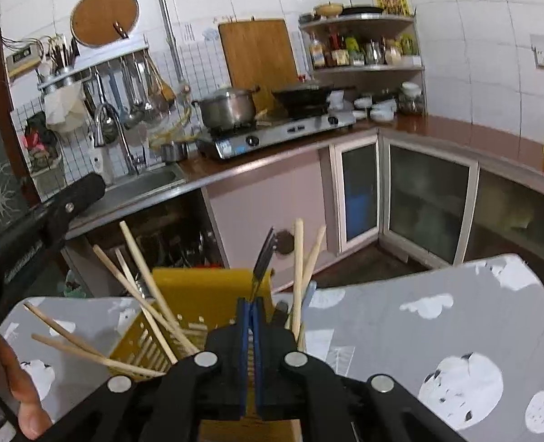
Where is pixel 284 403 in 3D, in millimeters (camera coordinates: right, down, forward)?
(4, 48, 62)

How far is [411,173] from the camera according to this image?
48.37 inches

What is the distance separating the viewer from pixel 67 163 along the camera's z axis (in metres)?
1.146

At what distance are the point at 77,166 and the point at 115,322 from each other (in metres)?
1.194

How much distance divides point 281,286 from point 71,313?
103.9cm

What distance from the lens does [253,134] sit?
1.073 metres

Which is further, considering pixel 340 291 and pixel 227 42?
pixel 227 42

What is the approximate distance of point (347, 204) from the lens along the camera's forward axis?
1367 millimetres

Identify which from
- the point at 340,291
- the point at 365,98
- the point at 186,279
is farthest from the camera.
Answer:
the point at 365,98

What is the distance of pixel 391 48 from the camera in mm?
1327

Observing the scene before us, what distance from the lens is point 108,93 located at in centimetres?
109.5

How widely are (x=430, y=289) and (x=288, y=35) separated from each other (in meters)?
1.655

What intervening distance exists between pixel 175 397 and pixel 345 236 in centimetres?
143.8

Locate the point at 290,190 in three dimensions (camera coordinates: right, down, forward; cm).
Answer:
(8.0, -13.2, 122.5)

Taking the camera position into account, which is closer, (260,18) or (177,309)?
(177,309)

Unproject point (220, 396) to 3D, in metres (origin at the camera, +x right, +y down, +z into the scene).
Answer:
(-0.013, 0.047, 0.063)

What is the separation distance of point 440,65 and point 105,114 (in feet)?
6.019

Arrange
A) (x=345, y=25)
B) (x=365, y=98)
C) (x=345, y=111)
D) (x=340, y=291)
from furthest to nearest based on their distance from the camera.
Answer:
(x=365, y=98)
(x=345, y=25)
(x=345, y=111)
(x=340, y=291)

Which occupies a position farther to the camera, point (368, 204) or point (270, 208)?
point (368, 204)

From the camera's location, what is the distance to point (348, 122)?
1251 millimetres

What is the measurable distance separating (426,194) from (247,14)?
4.542 feet

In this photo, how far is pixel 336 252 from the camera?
1.459 meters

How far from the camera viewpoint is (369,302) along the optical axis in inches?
13.70
